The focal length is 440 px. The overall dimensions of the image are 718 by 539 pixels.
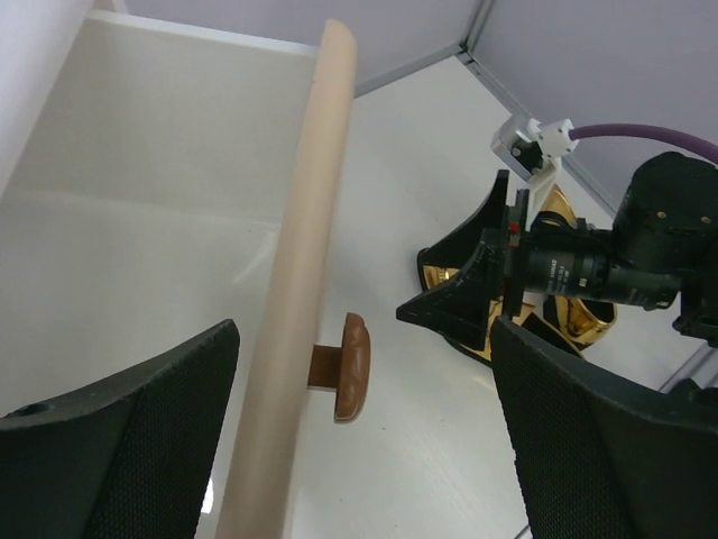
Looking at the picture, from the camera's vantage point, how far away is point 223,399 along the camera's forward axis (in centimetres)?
13.3

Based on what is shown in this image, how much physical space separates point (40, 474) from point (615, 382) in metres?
0.100

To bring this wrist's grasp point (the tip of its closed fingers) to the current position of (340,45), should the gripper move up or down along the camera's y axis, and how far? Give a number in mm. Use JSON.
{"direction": "up", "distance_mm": 125}

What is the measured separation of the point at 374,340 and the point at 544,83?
615 mm

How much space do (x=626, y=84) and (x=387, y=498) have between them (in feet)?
2.461

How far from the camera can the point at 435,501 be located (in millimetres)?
566

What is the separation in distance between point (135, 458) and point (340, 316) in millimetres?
564

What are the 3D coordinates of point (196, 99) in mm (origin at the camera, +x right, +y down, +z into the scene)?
(-94, -96, 243)

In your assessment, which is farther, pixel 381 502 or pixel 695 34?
pixel 695 34

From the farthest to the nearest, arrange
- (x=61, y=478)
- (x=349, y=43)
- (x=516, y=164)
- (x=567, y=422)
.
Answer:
(x=516, y=164) → (x=349, y=43) → (x=567, y=422) → (x=61, y=478)

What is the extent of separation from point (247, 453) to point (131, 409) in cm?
6.8

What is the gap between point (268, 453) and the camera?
142mm

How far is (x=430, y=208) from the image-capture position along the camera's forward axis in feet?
2.437

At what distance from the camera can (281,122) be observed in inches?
10.03

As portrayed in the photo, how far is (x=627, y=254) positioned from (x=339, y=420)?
0.733 feet

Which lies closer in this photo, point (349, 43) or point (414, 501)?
point (349, 43)

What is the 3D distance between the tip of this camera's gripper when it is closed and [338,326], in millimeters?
496

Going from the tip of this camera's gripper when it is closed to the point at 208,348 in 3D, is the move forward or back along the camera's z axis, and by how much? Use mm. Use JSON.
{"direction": "back", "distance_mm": 29}

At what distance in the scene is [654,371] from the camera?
2.249 ft

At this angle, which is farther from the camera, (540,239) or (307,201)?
(540,239)

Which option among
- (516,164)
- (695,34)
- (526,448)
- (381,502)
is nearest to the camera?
(526,448)

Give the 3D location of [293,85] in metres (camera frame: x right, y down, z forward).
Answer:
(-0.039, -0.100, 0.236)

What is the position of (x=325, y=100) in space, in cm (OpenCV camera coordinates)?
(-1.7, -7.5, 19.3)

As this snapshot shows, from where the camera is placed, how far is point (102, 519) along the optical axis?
7.5 cm

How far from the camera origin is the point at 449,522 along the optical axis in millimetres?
559

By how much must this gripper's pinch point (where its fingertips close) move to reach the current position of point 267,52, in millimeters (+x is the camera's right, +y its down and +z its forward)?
(-48, -130, 73)

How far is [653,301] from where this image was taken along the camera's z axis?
31.9 centimetres
